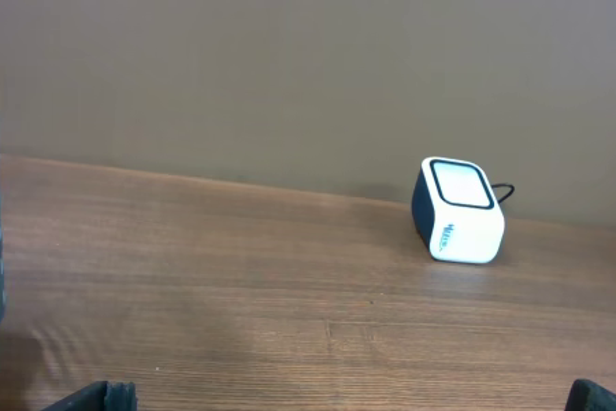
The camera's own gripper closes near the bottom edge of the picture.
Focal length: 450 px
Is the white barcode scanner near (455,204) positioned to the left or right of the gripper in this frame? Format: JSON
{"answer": "right"}
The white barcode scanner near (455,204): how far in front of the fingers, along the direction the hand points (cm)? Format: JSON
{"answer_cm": 41.0}
